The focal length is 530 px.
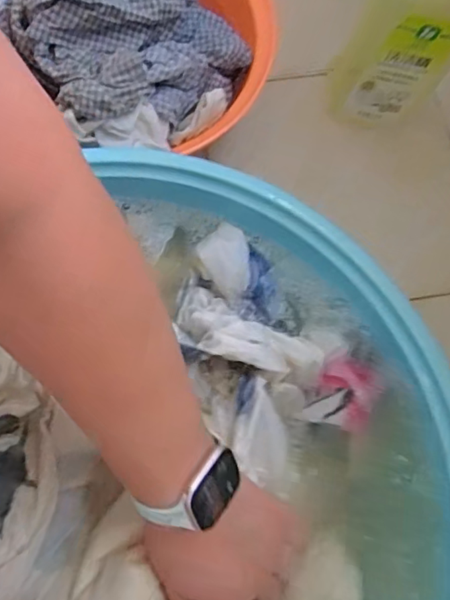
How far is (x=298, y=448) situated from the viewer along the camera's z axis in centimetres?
42.0

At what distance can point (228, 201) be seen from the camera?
450mm

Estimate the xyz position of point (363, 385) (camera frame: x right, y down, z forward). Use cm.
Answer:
(10.6, 6.5, 44.6)

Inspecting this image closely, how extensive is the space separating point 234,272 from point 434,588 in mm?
263

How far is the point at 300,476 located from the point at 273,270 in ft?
0.539

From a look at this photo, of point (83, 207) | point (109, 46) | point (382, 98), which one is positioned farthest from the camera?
point (382, 98)

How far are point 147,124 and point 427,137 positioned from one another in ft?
1.266

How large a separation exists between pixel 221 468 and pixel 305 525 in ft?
0.403

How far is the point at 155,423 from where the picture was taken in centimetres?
27.7

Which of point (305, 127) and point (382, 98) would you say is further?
point (305, 127)

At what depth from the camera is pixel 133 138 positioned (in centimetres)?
45.7

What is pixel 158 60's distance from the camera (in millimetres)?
463

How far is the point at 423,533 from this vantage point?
422 mm

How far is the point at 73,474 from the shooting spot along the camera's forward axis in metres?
0.394

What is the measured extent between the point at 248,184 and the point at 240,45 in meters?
0.188

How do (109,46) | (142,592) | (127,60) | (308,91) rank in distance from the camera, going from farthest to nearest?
1. (308,91)
2. (109,46)
3. (127,60)
4. (142,592)

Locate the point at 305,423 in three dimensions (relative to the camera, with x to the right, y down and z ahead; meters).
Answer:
(0.059, 0.092, 0.429)

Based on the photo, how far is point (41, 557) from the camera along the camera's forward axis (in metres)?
0.384

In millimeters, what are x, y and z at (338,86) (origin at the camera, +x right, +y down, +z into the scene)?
(140, -268, 663)

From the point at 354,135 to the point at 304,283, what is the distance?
0.296 meters

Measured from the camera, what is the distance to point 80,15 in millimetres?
440

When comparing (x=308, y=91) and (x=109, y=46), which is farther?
(x=308, y=91)

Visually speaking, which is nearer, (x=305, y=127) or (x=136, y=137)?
(x=136, y=137)
